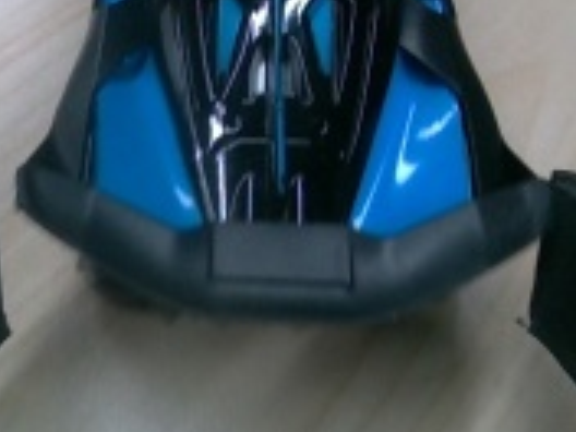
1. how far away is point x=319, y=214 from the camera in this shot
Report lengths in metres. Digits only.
0.095
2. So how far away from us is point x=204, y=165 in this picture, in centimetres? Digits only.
9.8
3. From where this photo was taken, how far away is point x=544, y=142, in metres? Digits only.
0.140
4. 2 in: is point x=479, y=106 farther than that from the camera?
Yes.
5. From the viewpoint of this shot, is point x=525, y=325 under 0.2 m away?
Yes.
